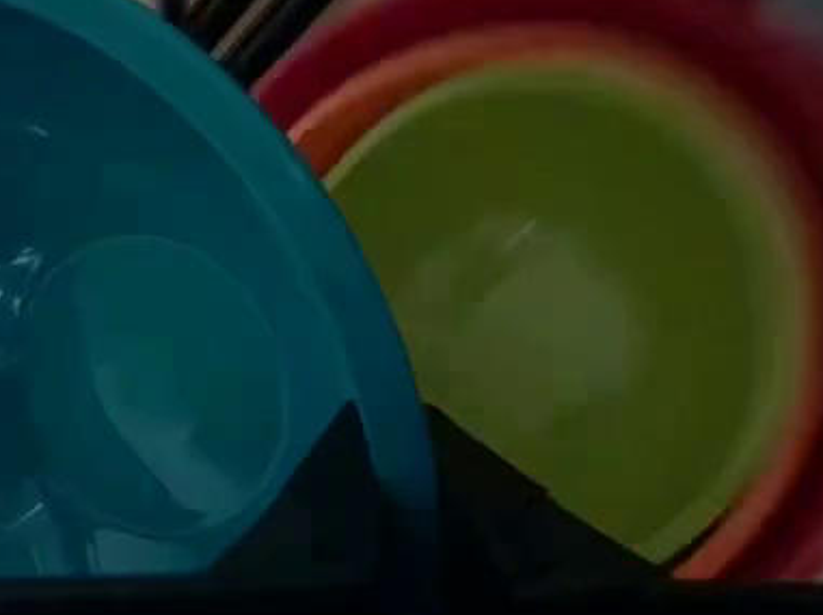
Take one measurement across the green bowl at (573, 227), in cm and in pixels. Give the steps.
Actual span ≈ 17.2 cm
Edge pixels: (391, 114), (783, 427)
Span in the image = √((783 - 391)² + (427 - 114)²) = 502 px
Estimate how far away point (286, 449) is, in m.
0.128
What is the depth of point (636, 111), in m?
0.243
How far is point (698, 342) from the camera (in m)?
0.245
